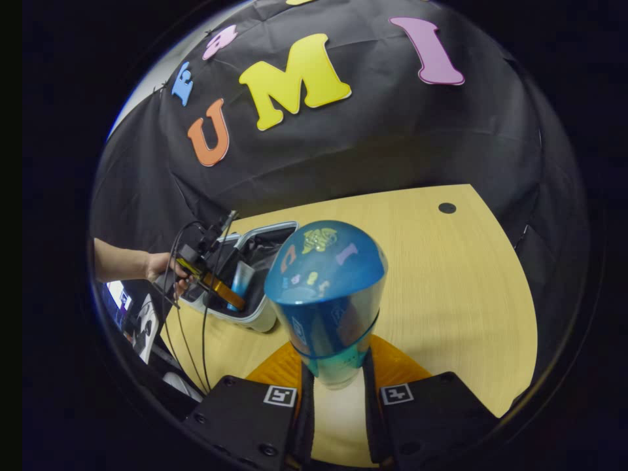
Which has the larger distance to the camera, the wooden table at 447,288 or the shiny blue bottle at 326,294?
The wooden table.
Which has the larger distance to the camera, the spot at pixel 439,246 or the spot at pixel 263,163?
The spot at pixel 263,163.
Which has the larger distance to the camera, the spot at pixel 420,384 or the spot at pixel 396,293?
The spot at pixel 396,293.
